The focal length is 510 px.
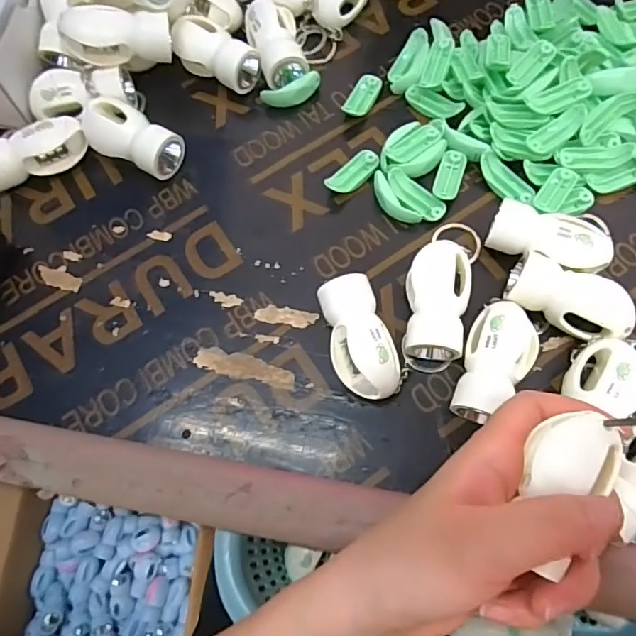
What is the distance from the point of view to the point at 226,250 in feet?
1.047

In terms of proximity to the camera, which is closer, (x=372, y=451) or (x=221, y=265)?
(x=372, y=451)

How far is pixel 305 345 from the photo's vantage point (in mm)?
296

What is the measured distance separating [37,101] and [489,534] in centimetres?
36.7

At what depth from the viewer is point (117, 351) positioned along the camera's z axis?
30.1 cm

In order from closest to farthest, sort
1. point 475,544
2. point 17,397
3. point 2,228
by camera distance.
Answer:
point 475,544, point 17,397, point 2,228

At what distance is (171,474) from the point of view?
0.270 meters

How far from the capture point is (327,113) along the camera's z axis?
1.143 ft

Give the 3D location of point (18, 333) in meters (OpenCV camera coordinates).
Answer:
(-0.178, 0.009, 0.309)

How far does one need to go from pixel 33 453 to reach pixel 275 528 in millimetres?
137

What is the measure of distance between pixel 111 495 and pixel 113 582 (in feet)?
2.246

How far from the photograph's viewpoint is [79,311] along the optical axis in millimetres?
311

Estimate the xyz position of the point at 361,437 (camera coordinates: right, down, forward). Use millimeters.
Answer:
(24, 65, 277)

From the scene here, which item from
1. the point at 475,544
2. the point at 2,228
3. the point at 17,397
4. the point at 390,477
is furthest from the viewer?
the point at 2,228

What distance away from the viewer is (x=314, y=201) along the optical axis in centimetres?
32.8

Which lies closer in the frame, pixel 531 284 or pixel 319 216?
pixel 531 284

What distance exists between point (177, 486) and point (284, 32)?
0.295m

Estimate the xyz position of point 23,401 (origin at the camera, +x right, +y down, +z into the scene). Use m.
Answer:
(-0.169, 0.048, 0.297)

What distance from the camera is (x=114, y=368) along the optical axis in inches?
11.71

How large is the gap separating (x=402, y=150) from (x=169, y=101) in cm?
17.0

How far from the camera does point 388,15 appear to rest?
0.375 meters

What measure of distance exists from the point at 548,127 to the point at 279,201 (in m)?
0.173

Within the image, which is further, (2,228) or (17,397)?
(2,228)
